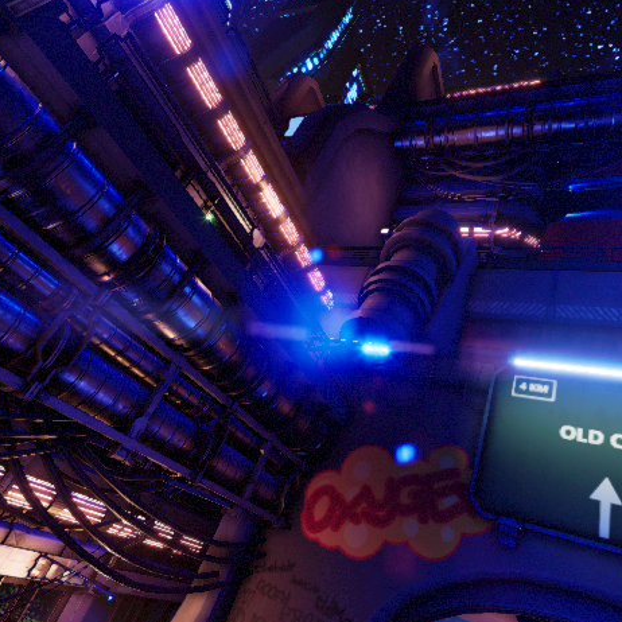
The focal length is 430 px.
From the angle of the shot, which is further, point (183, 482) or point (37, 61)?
point (183, 482)

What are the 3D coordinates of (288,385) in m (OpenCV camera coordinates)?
(-0.68, 2.54, 14.41)

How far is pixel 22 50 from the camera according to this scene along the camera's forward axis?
7.78 meters

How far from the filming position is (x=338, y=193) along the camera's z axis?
31436 mm

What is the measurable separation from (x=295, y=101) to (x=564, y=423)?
155 ft

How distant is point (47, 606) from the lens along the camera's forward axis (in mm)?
13530

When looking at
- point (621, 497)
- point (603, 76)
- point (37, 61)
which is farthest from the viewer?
point (603, 76)

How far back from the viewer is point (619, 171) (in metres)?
33.5

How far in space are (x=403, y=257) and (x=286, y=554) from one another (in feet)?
40.0

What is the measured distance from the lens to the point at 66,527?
10.7 m

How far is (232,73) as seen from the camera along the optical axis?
2085cm

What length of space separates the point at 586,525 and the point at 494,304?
35.3ft

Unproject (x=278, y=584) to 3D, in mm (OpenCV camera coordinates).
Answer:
(-1113, 9619, 14622)

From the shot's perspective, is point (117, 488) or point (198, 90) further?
point (198, 90)

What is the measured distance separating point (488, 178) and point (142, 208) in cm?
3061

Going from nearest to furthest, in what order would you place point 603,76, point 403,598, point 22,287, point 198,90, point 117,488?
point 22,287 < point 117,488 < point 403,598 < point 198,90 < point 603,76

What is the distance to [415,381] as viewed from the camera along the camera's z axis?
17.4m

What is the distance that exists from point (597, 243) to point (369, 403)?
951 inches

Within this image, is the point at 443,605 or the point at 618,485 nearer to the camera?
the point at 618,485

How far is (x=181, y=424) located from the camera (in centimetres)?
1159

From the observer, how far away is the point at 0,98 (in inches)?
290

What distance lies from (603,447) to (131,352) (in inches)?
554

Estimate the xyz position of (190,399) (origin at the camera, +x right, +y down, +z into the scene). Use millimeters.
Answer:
(-3417, 2599, 12732)
